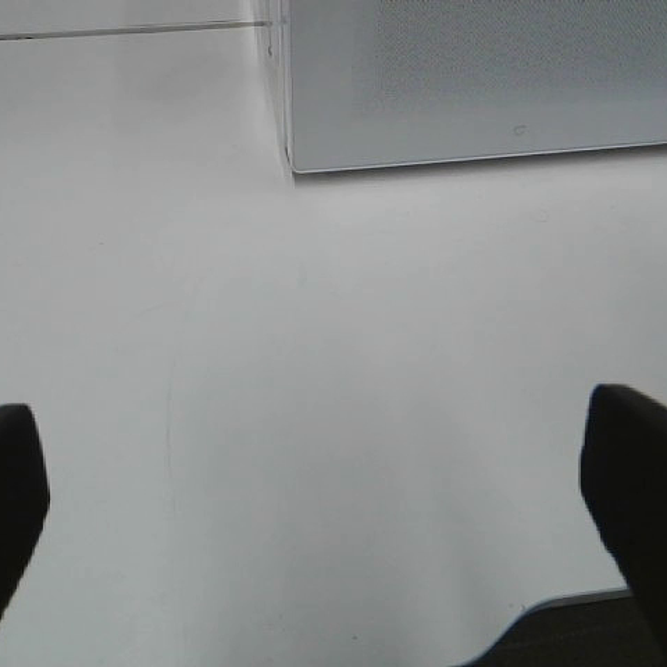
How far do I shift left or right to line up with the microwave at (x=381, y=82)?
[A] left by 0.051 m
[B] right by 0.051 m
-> B
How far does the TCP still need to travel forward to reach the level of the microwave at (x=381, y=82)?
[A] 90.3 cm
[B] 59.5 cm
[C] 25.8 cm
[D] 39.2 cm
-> D
